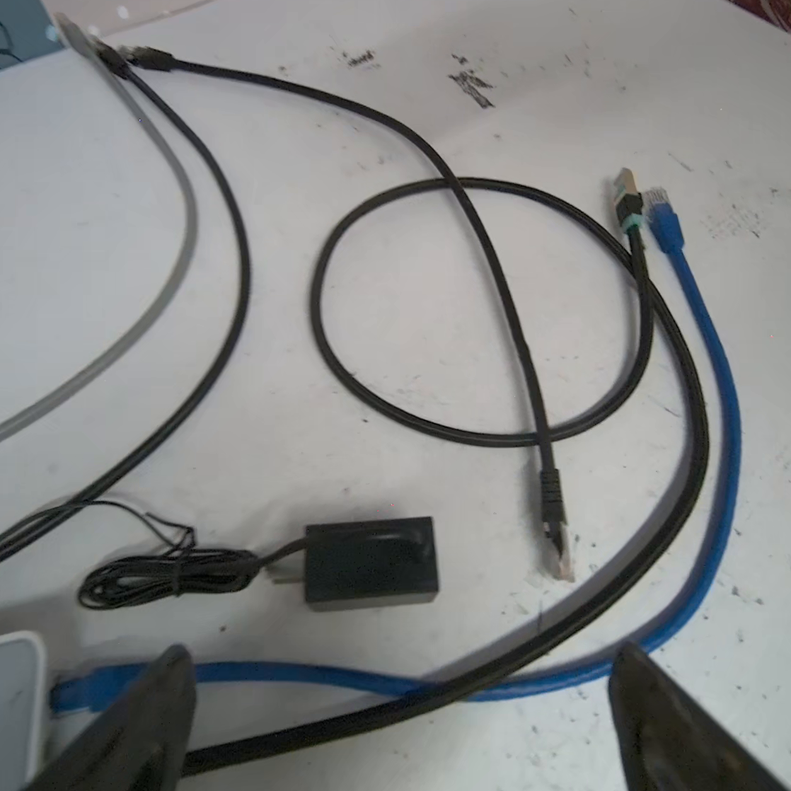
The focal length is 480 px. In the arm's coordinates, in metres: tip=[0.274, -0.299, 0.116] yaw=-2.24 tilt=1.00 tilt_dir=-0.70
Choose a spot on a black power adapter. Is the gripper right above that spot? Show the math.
Black power adapter: pixel (372, 562)
Going straight down, the gripper lands at: (383, 682)
Error right in the image ≈ -0.005 m
Error up in the image ≈ 0.034 m
Image right, in the arm's axes = (cos(yaw), sin(yaw)) = (cos(-2.24), sin(-2.24)) = (-0.620, -0.784)
Image up, in the arm's axes = (-sin(yaw), cos(yaw)) = (0.784, -0.620)
Move = error right × image right + error up × image up = -0.005 × (-0.620, -0.784) + 0.034 × (0.784, -0.620) = (0.030, -0.017) m
Target = tip + move = (0.274, -0.299) + (0.030, -0.017) = (0.304, -0.316) m
Length of the move = √(0.030² + (-0.017)²) = 0.034 m
Lined up (within 0.02 m)? 0.034 ≥ 0.02, so no
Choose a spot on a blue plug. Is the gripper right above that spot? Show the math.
Blue plug: pixel (666, 214)
Going straight down, the gripper lands at: (383, 682)
Error right in the image ≈ 0.173 m
Error up in the image ≈ 0.231 m
Image right, in the arm's axes = (cos(yaw), sin(yaw)) = (cos(-2.24), sin(-2.24)) = (-0.620, -0.784)
Image up, in the arm's axes = (-sin(yaw), cos(yaw)) = (0.784, -0.620)
Move = error right × image right + error up × image up = 0.173 × (-0.620, -0.784) + 0.231 × (0.784, -0.620) = (0.074, -0.279) m
Target = tip + move = (0.274, -0.299) + (0.074, -0.279) = (0.348, -0.578) m
Length of the move = √(0.074² + (-0.279)²) = 0.289 m
Lined up (within 0.02 m)? 0.289 ≥ 0.02, so no
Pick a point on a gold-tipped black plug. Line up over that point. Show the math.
Gold-tipped black plug: pixel (627, 198)
Going straight down, the gripper lands at: (383, 682)
Error right in the image ≈ 0.148 m
Error up in the image ≈ 0.237 m
Image right, in the arm's axes = (cos(yaw), sin(yaw)) = (cos(-2.24), sin(-2.24)) = (-0.620, -0.784)
Image up, in the arm's axes = (-sin(yaw), cos(yaw)) = (0.784, -0.620)
Move = error right × image right + error up × image up = 0.148 × (-0.620, -0.784) + 0.237 × (0.784, -0.620) = (0.094, -0.263) m
Target = tip + move = (0.274, -0.299) + (0.094, -0.263) = (0.368, -0.562) m
Length of the move = √(0.094² + (-0.263)²) = 0.279 m
Lined up before moving (within 0.02 m)? 0.279 ≥ 0.02, so no
